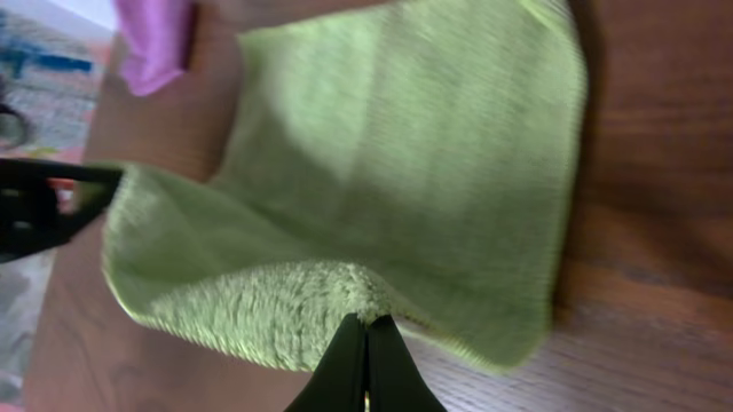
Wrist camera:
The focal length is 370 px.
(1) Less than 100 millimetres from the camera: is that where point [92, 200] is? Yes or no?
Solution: no
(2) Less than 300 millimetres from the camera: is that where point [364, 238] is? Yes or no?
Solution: yes
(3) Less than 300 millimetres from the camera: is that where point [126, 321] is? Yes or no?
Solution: no
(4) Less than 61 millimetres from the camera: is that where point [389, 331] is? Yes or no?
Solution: no
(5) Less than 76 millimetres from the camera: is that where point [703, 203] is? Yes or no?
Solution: no
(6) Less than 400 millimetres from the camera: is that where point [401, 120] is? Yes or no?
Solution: yes
